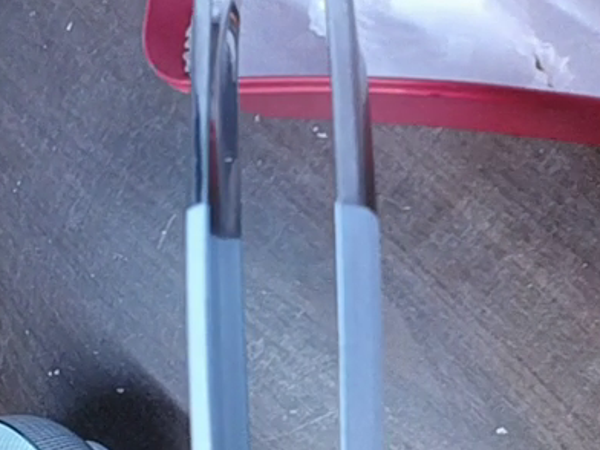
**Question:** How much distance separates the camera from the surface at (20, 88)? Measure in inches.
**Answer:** 10.5 inches

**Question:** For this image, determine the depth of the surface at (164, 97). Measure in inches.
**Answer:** 8.8 inches

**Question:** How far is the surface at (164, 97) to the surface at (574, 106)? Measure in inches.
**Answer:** 6.8 inches

